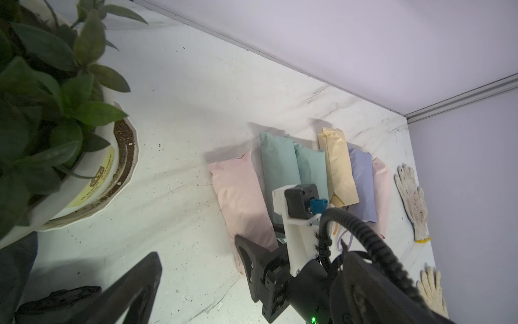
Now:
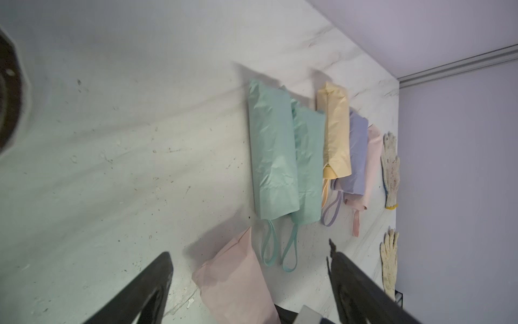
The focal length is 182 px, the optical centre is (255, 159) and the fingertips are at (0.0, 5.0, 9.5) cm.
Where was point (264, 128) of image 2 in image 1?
[272, 165]
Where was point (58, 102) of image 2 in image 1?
[149, 157]
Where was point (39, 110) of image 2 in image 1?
[140, 162]
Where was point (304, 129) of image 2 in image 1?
[306, 165]
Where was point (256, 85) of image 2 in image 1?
[265, 136]
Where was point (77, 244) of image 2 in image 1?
[150, 245]
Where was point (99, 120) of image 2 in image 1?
[168, 166]
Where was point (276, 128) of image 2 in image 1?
[281, 165]
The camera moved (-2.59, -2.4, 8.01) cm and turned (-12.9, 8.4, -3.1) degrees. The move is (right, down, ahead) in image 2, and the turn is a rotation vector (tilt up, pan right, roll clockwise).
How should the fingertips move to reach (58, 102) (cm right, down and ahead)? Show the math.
Same point in image 1: (149, 157)
Lens distortion: small
Corrected for the turn = (149, 157) rotated by (12.9, -8.4, 3.1) degrees = (106, 105)
Shift in x = 106 − 58 = 48 px
Pixels from centre = 106 − 255 = -149 px
Depth = (focal length × move right − pixels from centre × move ahead) / shift = (182 × (-2.59) − (-149) × 8.01) / 48 = (-471.38 − (-1193.49)) / 48 = 722.11 / 48 = 15.0 cm
Right of the camera ≈ -16.2 cm
Down from the camera ≈ -4.4 cm
From the fingertips = (right, down, depth) − fingertips = (-16.2, -4.4, 15.0) − (0.0, 5.0, 9.5) = (-16.2, -9.4, 5.5) cm
Would the fingertips close on that exact spot? no
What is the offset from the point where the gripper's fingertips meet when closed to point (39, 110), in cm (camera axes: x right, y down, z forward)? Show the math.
Same point in image 1: (140, 162)
Lens distortion: small
Corrected for the turn = (140, 162) rotated by (12.9, -8.4, 3.1) degrees = (96, 110)
Shift in x = 96 − 39 = 57 px
Pixels from centre = 96 − 255 = -159 px
Depth = (focal length × move right − pixels from centre × move ahead) / shift = (182 × (-2.59) − (-159) × 8.01) / 57 = (-471.38 − (-1273.59)) / 57 = 802.21 / 57 = 14.1 cm
Right of the camera ≈ -16.7 cm
Down from the camera ≈ -3.5 cm
From the fingertips = (right, down, depth) − fingertips = (-16.7, -3.5, 14.1) − (0.0, 5.0, 9.5) = (-16.7, -8.5, 4.6) cm
Would the fingertips close on that exact spot? no
